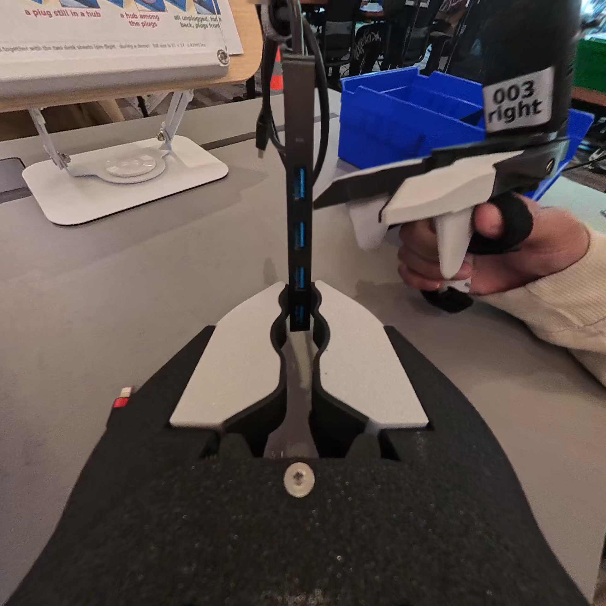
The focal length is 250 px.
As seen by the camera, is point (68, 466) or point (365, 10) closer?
point (68, 466)

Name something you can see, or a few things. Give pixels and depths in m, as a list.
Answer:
- white stand (124, 177): 0.334 m
- instruction sheet (108, 36): 0.215 m
- grey table (164, 295): 0.236 m
- blue bin (406, 115): 0.319 m
- long black USB hub (297, 210): 0.103 m

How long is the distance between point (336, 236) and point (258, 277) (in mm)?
113

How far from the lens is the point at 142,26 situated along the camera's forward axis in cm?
22.7

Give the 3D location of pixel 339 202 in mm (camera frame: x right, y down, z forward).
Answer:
(24, -67, 170)

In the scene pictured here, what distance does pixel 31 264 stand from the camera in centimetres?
24.5

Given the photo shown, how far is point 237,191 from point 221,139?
17.2 centimetres

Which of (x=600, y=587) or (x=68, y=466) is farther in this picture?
(x=600, y=587)

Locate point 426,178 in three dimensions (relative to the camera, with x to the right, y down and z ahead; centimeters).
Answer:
(5.7, -5.8, 11.8)

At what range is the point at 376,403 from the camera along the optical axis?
0.07m

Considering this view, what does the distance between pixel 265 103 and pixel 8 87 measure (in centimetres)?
19.6

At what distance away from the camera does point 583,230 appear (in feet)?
0.58

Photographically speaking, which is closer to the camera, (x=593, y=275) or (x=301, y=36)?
(x=301, y=36)

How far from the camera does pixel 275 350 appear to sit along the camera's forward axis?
0.08 metres

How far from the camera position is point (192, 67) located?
9.54 inches

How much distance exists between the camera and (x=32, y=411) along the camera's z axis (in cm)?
16.9

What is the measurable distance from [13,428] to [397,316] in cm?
29.5

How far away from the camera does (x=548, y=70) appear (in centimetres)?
14.9
